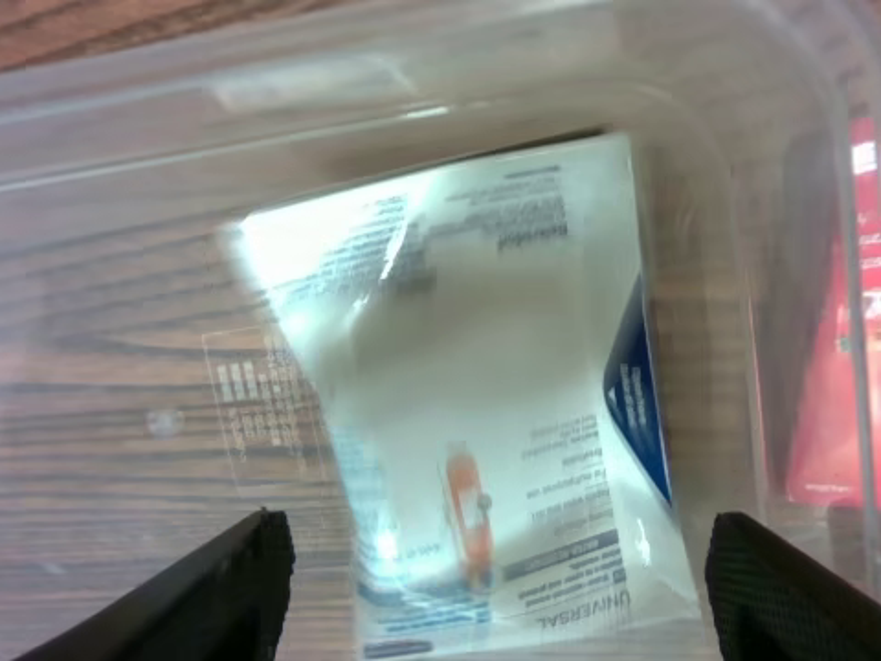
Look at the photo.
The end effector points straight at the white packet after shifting 0.009 metres left and 0.030 metres up.
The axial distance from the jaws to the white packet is 0.043 metres.
